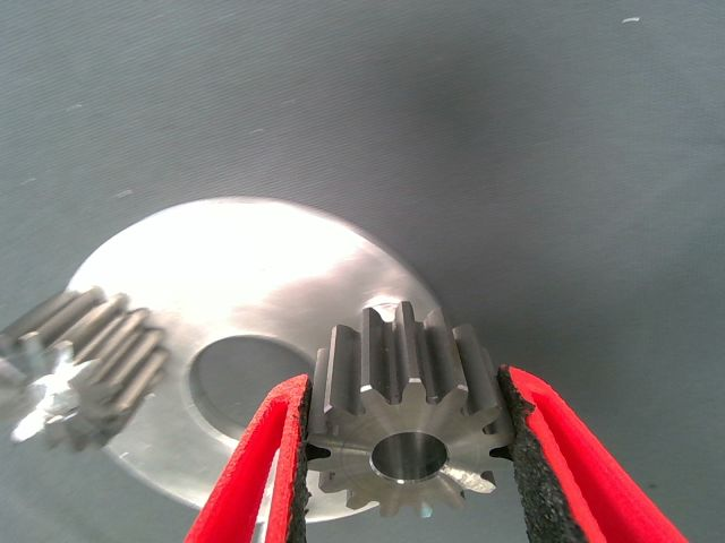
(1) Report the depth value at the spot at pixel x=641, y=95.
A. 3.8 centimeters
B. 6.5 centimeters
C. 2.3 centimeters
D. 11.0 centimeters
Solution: D
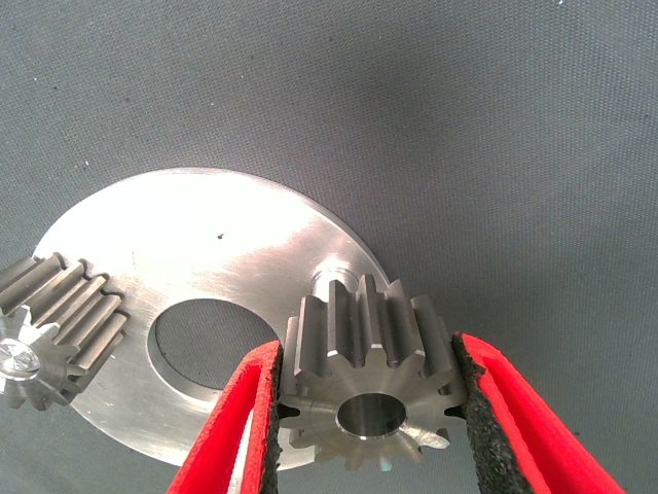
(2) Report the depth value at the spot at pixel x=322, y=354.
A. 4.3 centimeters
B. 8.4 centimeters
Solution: B
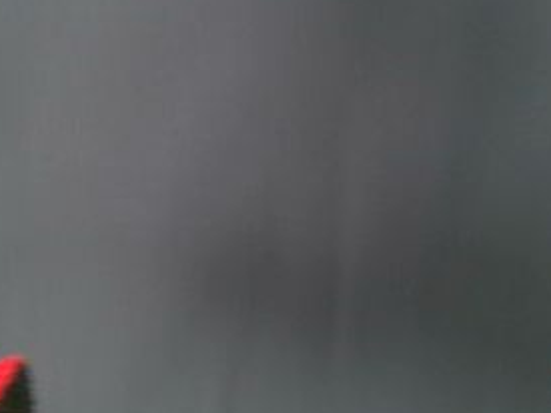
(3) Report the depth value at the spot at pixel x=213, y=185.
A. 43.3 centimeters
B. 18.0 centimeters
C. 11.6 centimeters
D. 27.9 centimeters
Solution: B
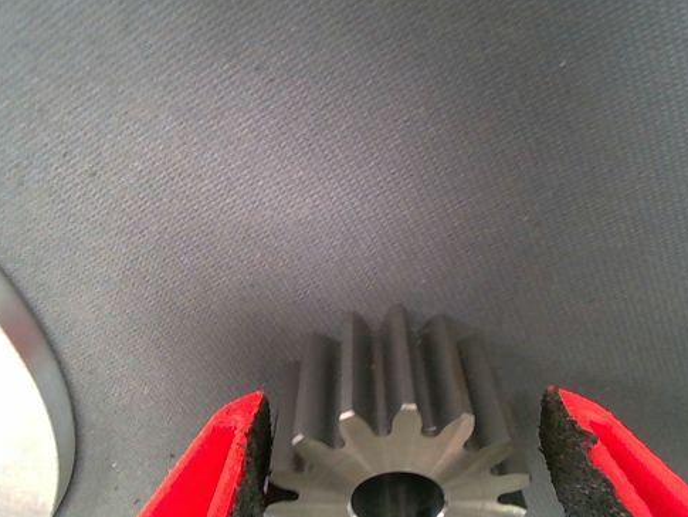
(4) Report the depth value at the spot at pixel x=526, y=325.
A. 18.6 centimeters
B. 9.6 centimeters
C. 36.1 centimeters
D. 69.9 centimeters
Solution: B
